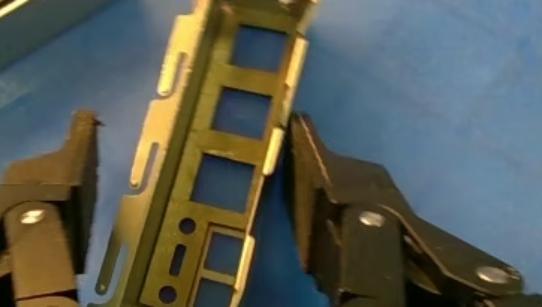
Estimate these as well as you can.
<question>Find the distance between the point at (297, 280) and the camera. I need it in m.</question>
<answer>0.183 m.</answer>
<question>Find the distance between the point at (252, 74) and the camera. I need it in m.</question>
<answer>0.195 m.</answer>
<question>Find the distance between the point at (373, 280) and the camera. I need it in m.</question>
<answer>0.114 m.</answer>
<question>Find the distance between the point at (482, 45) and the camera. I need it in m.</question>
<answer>0.212 m.</answer>
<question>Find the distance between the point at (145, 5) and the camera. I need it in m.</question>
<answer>0.213 m.</answer>
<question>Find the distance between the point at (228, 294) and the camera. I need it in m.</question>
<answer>0.171 m.</answer>
